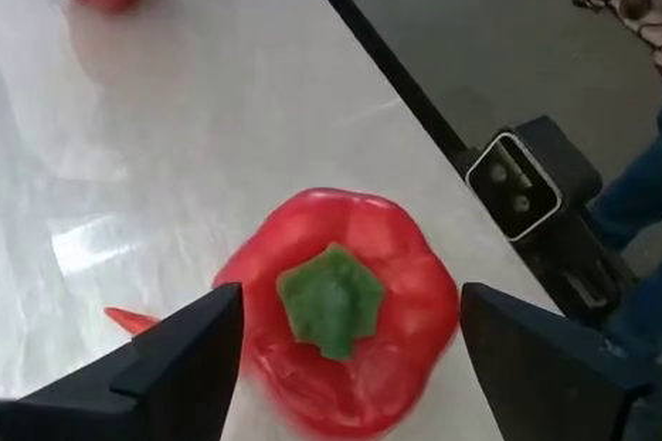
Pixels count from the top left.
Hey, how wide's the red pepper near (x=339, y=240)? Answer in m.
0.061 m
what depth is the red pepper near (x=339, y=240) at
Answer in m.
0.135 m
